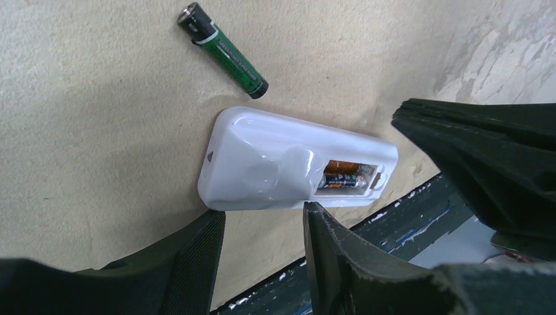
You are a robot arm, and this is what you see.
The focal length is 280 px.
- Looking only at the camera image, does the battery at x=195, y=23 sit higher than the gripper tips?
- Yes.
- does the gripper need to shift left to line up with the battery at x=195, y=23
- Yes.
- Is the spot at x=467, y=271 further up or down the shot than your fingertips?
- Down.
